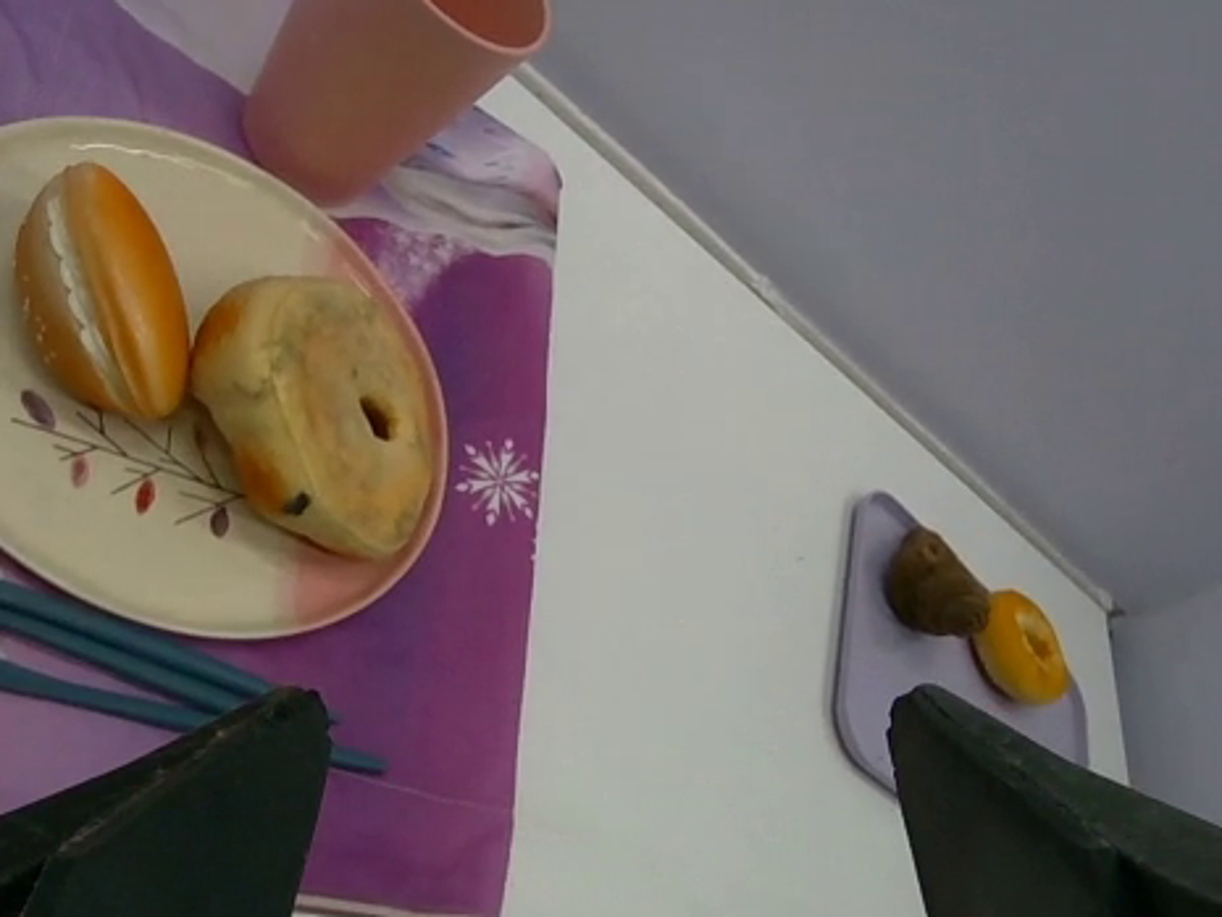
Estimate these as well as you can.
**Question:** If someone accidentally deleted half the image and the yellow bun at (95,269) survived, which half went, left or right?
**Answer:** right

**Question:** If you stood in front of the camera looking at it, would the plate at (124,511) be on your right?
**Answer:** yes

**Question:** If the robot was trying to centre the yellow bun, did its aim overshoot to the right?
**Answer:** yes

